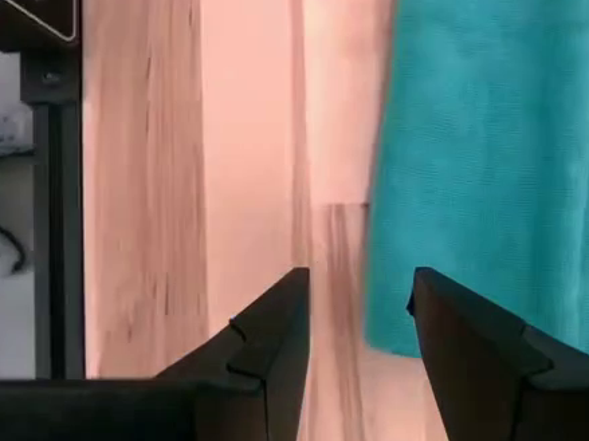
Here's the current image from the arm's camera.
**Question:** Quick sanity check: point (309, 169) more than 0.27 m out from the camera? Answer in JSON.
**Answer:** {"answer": false}

